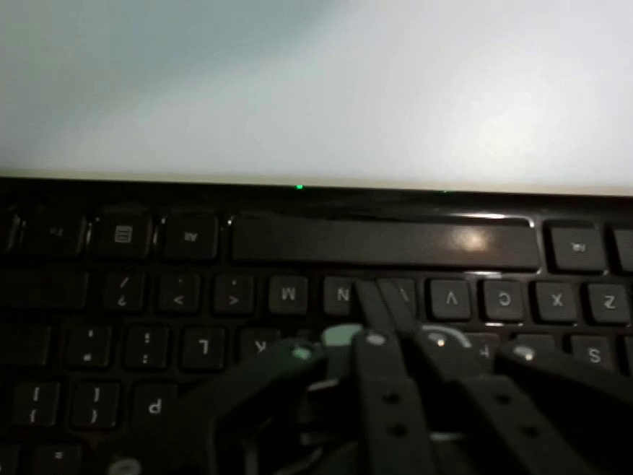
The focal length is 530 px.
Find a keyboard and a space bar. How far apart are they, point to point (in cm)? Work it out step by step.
Keyboard: at (32, 304), depth ≈ 18.1 cm
Space bar: at (279, 239), depth ≈ 19.1 cm
Difference in the image plane ≈ 8.8 cm
Depth difference = 19.1 - 18.1 = 1.0 cm
Distance = √(difference in the image plane² + depth difference²) = √(8.8² + 1.0²) = 8.9 cm
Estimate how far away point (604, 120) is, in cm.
22.6
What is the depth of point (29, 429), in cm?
17.0
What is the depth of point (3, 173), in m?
0.212
